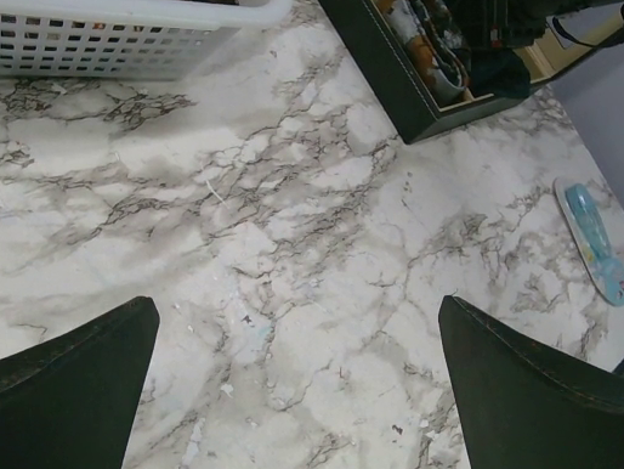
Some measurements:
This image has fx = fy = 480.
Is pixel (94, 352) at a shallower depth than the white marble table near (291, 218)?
Yes.
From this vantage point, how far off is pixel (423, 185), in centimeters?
45.9 centimeters.
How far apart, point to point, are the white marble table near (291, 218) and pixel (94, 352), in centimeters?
26.5 centimeters.
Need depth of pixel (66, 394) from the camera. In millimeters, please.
96 millimeters.
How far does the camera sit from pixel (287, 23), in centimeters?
45.3 centimeters.
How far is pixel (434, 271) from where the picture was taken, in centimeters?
42.2 centimeters.
